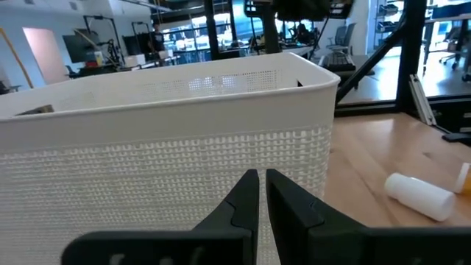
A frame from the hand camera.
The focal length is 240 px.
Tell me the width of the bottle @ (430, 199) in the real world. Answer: 0.039 metres.
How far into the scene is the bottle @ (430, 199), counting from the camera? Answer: 0.299 metres.
